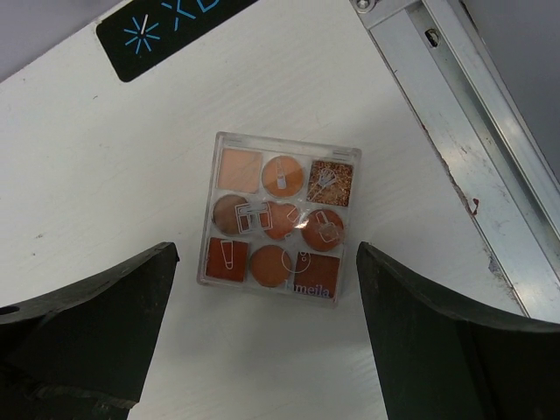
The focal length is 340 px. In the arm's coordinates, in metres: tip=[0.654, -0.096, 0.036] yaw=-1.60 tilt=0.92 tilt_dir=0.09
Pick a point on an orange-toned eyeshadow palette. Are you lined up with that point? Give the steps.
Orange-toned eyeshadow palette: at (281, 196)
Going straight down, the gripper lands at: (270, 251)
Offset right in the picture ≈ 0.005 m
Offset up in the picture ≈ 0.025 m
Picture right, in the arm's axes = (cos(yaw), sin(yaw)) = (cos(-1.60), sin(-1.60)) = (-0.029, -1.000)
Picture up, in the arm's axes = (-sin(yaw), cos(yaw)) = (1.000, -0.029)
Move = offset right * picture right + offset up * picture up = 0.005 * (-0.029, -1.000) + 0.025 * (1.000, -0.029) = (0.025, -0.006) m
Target = tip + move = (0.654, -0.096) + (0.025, -0.006) = (0.679, -0.102) m
Distance to move = sqrt(0.025^2 + (-0.006)^2) = 0.026 m
Lined up (within 0.02 m)? 0.026 >= 0.02, so no
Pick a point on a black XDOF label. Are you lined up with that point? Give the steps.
Black XDOF label: at (146, 31)
Going straight down, the gripper lands at: (270, 251)
Offset right in the picture ≈ -0.062 m
Offset up in the picture ≈ 0.108 m
Picture right, in the arm's axes = (cos(yaw), sin(yaw)) = (cos(-1.60), sin(-1.60)) = (-0.029, -1.000)
Picture up, in the arm's axes = (-sin(yaw), cos(yaw)) = (1.000, -0.029)
Move = offset right * picture right + offset up * picture up = -0.062 * (-0.029, -1.000) + 0.108 * (1.000, -0.029) = (0.110, 0.059) m
Target = tip + move = (0.654, -0.096) + (0.110, 0.059) = (0.764, -0.037) m
Distance to move = sqrt(0.110^2 + 0.059^2) = 0.125 m
Lined up (within 0.02 m)? 0.125 >= 0.02, so no
